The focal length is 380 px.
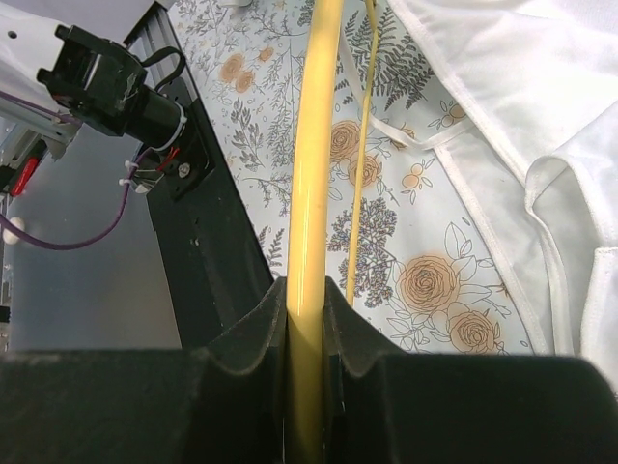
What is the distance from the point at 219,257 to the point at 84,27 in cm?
52.7

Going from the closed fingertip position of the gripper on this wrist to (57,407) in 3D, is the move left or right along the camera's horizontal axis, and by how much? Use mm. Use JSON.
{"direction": "left", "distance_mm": 20}

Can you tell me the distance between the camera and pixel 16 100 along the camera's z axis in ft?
2.057

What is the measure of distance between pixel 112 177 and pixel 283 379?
0.561m

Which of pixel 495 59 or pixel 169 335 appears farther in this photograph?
pixel 169 335

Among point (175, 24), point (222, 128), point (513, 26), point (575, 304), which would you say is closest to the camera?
point (575, 304)

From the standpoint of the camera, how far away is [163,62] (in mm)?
565

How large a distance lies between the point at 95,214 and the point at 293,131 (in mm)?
366

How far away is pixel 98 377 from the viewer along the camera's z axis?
0.033m

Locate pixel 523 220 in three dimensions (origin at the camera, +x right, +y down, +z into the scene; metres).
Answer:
(0.131, -0.009, 0.229)

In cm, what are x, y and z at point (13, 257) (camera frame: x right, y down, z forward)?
(-55.7, 4.0, 70.4)

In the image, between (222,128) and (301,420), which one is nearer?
(301,420)

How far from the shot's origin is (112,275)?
0.484 m

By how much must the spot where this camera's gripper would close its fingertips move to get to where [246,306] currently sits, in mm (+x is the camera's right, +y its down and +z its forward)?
(-55, 44, 189)

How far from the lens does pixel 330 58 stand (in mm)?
130

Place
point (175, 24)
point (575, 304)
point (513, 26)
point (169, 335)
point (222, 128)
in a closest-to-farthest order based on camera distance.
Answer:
point (575, 304) < point (513, 26) < point (169, 335) < point (222, 128) < point (175, 24)

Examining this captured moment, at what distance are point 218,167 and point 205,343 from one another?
19.1cm

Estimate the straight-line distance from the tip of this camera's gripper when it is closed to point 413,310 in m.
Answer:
0.130

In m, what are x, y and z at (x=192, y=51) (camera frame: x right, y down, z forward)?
(-0.163, -0.258, 0.527)

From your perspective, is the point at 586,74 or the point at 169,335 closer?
the point at 586,74

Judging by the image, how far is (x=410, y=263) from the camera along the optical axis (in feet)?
0.866

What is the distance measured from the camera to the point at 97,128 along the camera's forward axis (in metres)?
0.409

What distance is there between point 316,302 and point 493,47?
22.2cm

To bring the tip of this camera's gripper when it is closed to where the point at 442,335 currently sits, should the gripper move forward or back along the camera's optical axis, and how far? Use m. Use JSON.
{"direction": "forward", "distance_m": 0.089}

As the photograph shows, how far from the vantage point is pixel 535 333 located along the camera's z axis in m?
0.210

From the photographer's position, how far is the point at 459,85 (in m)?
0.253

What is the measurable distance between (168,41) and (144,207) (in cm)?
28.6
